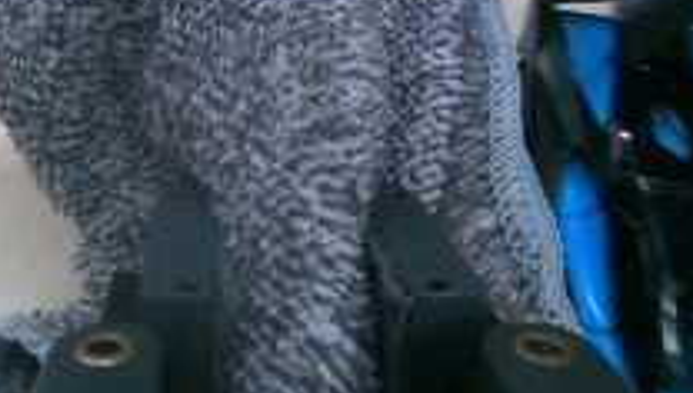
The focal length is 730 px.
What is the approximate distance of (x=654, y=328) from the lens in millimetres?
141

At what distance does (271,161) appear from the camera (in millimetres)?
77

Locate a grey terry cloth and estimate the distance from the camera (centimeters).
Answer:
(238,41), 8.1 centimeters

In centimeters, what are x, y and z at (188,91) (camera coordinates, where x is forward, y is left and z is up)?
(8.3, 1.9, 1.2)

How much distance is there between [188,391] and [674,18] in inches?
5.53

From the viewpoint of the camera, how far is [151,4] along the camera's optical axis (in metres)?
0.09

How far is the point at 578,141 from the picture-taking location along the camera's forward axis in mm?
160

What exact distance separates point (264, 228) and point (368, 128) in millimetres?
16

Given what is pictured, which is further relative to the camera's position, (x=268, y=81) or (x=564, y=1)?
(x=564, y=1)

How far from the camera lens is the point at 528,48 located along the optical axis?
0.591ft

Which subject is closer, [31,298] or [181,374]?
[181,374]

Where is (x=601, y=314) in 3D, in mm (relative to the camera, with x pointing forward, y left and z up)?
(143, -46, -22)

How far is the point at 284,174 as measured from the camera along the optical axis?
3.00 inches

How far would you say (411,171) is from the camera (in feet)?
0.30

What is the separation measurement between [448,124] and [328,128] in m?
0.03

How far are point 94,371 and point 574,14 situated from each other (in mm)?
150

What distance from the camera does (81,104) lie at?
91 millimetres

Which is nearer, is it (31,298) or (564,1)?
(31,298)
